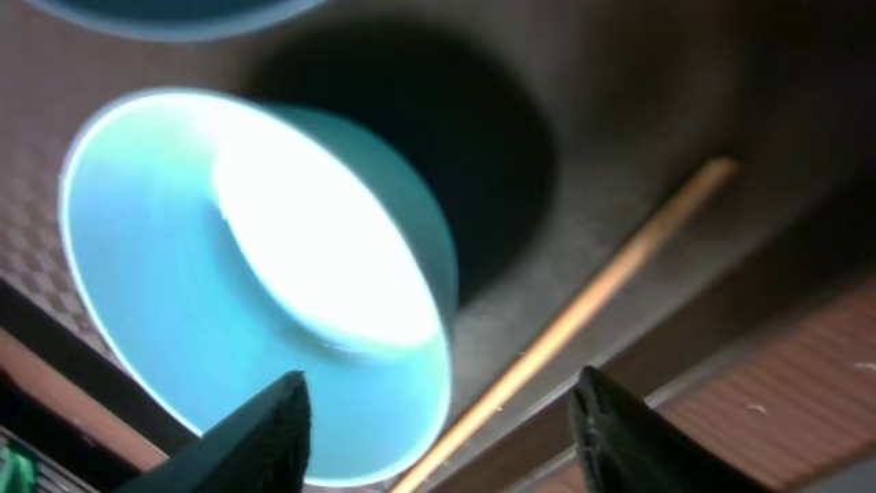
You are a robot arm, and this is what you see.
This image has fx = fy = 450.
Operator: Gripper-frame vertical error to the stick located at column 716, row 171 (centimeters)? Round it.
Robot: 4 centimeters up
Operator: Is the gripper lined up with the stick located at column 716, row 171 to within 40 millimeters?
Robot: No
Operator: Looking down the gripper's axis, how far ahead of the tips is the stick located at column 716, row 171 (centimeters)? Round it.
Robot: 4 centimeters
